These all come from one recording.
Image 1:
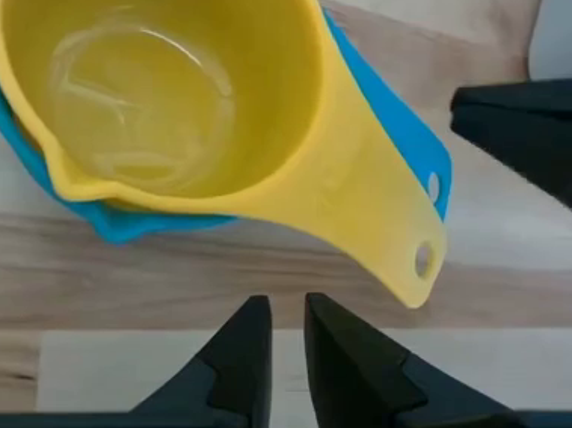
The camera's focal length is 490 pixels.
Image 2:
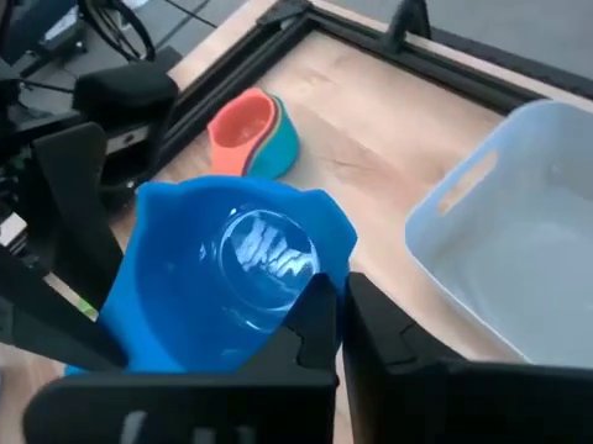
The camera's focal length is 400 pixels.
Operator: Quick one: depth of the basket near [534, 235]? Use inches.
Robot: 11.6 inches
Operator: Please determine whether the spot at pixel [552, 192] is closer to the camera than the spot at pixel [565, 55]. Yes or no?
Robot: Yes
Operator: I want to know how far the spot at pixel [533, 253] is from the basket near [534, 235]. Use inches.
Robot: 0.6 inches
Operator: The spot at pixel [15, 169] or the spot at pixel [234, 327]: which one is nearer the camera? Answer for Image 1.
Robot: The spot at pixel [234, 327]
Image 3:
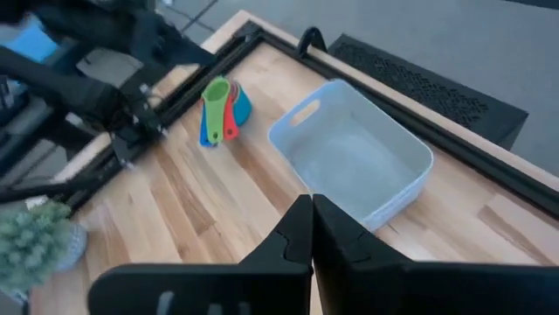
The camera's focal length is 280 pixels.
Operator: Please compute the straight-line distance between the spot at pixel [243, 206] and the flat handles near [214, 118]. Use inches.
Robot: 6.3 inches
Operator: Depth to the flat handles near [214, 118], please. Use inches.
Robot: 19.6 inches
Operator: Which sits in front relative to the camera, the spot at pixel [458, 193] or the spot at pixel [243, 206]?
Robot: The spot at pixel [458, 193]
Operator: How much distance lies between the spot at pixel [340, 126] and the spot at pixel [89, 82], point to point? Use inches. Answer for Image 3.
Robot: 19.1 inches
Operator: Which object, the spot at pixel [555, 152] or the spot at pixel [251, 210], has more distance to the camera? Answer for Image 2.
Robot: The spot at pixel [555, 152]
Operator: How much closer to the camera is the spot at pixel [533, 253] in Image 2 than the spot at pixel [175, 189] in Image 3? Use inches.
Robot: 10.1 inches
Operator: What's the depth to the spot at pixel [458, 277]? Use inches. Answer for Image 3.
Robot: 1.3 inches
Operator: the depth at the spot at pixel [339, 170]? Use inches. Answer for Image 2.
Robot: 15.7 inches
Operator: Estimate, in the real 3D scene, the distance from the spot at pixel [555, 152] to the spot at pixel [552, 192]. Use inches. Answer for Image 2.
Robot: 1.5 inches
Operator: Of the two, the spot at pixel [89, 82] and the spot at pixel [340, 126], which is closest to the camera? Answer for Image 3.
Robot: The spot at pixel [340, 126]
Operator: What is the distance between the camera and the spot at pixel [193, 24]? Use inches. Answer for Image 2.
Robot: 86.8 inches
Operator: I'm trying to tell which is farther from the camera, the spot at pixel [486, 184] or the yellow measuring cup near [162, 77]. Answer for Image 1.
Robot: The spot at pixel [486, 184]
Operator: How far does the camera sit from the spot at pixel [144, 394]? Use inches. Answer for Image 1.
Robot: 6.2 inches
